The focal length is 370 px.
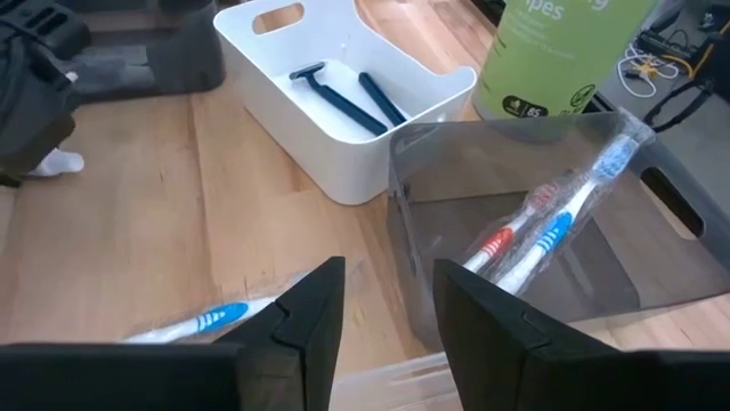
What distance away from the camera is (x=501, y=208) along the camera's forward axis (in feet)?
1.017

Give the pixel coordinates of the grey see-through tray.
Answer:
[455, 227]

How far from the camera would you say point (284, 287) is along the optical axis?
0.260 meters

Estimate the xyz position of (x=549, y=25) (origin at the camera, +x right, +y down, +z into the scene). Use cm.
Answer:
(14.0, -13.6, 27.5)

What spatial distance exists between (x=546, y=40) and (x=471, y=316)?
0.282 meters

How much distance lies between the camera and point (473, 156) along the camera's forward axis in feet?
0.905

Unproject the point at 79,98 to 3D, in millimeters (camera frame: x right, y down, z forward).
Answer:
(-268, -102, 345)

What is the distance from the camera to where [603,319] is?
21.9 centimetres

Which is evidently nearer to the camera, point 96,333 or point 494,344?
point 494,344

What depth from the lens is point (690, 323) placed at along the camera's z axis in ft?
0.863

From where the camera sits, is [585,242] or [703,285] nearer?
[703,285]

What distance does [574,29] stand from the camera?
270 mm

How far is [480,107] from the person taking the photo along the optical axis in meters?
0.370

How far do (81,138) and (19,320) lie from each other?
0.166m

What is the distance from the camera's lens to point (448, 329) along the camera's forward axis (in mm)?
91

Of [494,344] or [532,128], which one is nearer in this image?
[494,344]

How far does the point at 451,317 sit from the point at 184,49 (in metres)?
0.351

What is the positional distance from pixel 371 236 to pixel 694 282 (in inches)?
8.08
